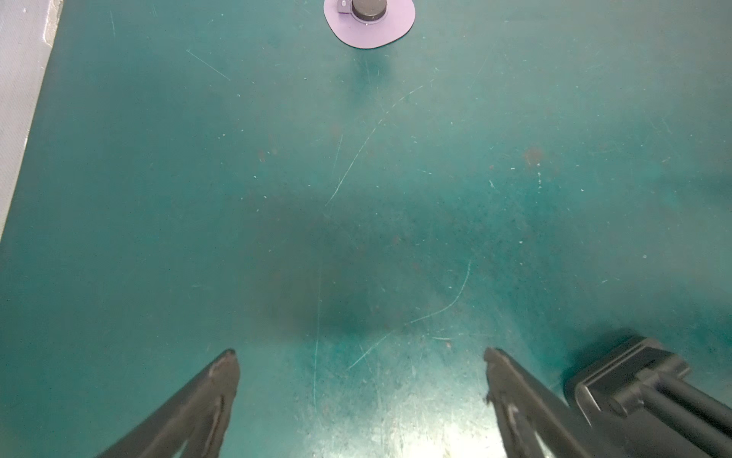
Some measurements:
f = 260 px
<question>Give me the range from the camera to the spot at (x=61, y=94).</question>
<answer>About 8.7 in</answer>
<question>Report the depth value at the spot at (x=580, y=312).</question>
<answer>About 7.0 in</answer>
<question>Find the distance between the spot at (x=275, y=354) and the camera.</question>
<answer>About 6.7 in</answer>
